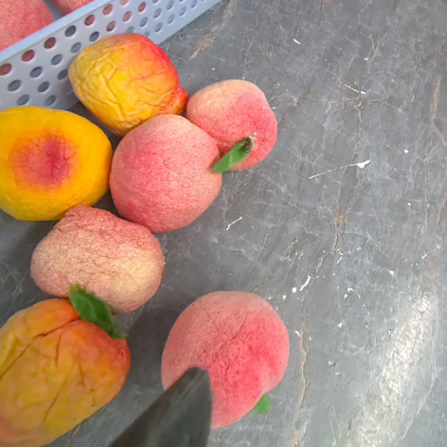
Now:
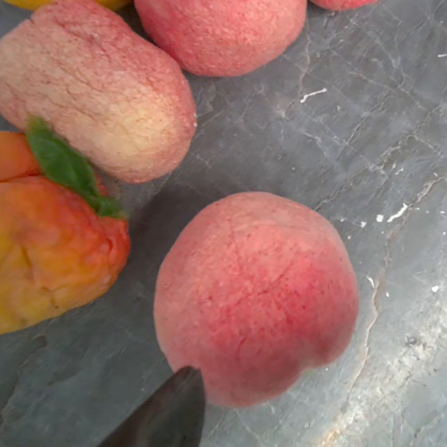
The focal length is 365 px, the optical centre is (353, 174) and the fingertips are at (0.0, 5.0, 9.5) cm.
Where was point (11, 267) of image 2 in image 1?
[72, 379]
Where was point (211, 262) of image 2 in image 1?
[200, 333]
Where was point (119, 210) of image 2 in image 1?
[121, 332]
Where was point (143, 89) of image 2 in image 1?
[137, 250]
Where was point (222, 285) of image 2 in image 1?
[209, 342]
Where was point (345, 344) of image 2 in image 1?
[288, 379]
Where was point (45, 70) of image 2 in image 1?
[79, 255]
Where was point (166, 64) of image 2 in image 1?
[144, 232]
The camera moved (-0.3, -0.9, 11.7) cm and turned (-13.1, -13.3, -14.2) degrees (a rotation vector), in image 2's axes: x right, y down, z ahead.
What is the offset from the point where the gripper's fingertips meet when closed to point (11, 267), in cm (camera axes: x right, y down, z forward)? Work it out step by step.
In image 1: (72, 379)
Lens distortion: small
With the camera's turn undone = (72, 379) rotated by (13.1, 13.3, 14.2) degrees = (179, 212)
Disparity in x = 179 - 11 = 168 px
Pixels from centre = 179 - 353 = -174 px
Depth = (focal length × move right - pixels from centre × move ahead) / disparity = (365 × (-0.3) - (-174) × 11.7) / 168 = (-109.5 - (-2035.8)) / 168 = 1926.3 / 168 = 11.5 cm
Right of the camera ≈ -10.8 cm
Down from the camera ≈ 2.7 cm
Offset = (right, down, depth) - fingertips = (-10.8, 2.7, 11.5) - (0.0, 5.0, 9.5) = (-10.8, -2.3, 2.0) cm
Between the fingers? no
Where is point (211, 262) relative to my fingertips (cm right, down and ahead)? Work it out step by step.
In image 1: (200, 333)
Lens distortion: small
With the camera's turn undone = (200, 333) rotated by (13.1, 13.3, 14.2) degrees = (278, 208)
Disparity in x = 278 - 211 = 67 px
Pixels from centre = 278 - 353 = -75 px
Depth = (focal length × move right - pixels from centre × move ahead) / disparity = (365 × (-0.3) - (-75) × 11.7) / 67 = (-109.5 - (-877.5)) / 67 = 768 / 67 = 11.5 cm
Right of the camera ≈ -4.5 cm
Down from the camera ≈ 2.6 cm
Offset = (right, down, depth) - fingertips = (-4.5, 2.6, 11.5) - (0.0, 5.0, 9.5) = (-4.5, -2.4, 2.0) cm
Between the fingers? no
